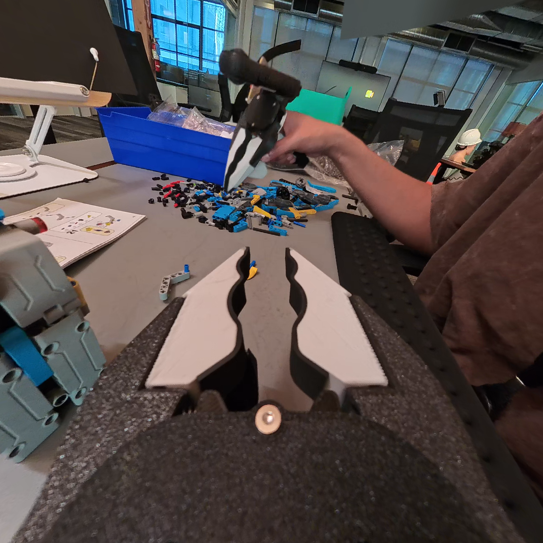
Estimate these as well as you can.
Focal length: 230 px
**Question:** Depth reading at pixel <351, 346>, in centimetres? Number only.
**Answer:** 7.3

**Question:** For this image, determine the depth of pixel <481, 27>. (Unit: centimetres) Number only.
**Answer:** 403.5

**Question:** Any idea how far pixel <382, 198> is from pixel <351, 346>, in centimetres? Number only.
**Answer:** 40.6

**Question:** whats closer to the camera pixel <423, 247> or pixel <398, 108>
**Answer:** pixel <423, 247>

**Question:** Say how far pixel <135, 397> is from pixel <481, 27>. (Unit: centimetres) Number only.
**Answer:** 699.2

